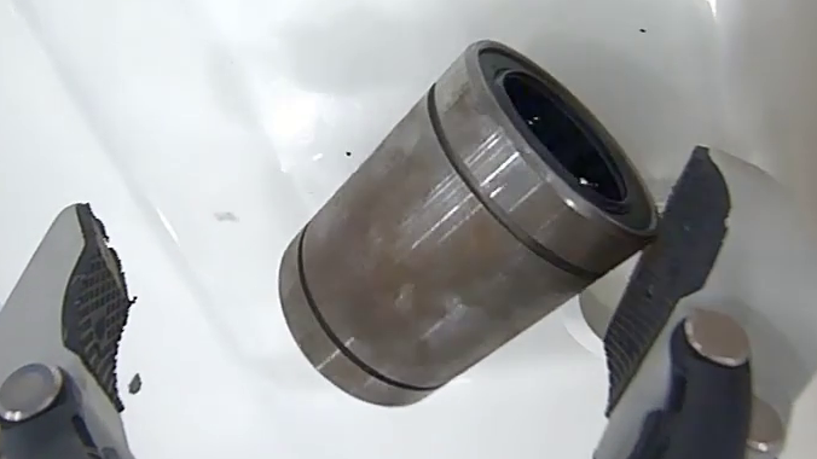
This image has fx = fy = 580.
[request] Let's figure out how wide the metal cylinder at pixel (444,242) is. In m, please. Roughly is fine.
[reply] Approximately 0.05 meters.
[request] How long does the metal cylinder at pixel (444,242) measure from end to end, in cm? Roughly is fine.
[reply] Approximately 8 centimeters.
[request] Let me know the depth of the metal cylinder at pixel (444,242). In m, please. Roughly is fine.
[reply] Approximately 0.11 meters.
